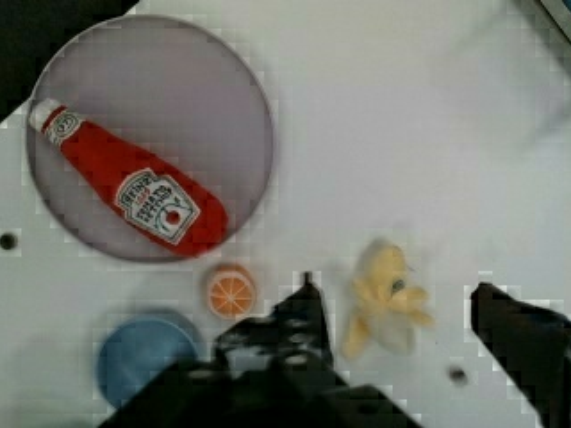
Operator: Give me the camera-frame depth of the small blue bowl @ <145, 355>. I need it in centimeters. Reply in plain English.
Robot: In camera coordinates, the small blue bowl @ <145, 355> has a depth of 56 centimeters.
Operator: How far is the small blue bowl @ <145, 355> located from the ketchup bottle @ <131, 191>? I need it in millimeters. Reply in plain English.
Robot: The distance of the small blue bowl @ <145, 355> from the ketchup bottle @ <131, 191> is about 172 millimeters.
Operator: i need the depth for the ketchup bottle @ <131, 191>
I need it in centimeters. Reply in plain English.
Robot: The distance between the lens and the ketchup bottle @ <131, 191> is 51 centimeters.
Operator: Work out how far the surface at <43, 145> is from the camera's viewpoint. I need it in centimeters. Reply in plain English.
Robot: The estimated depth of the surface at <43, 145> from the camera is 56 centimeters.
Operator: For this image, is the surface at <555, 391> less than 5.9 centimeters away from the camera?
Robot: No.
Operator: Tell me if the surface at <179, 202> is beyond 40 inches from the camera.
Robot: No.
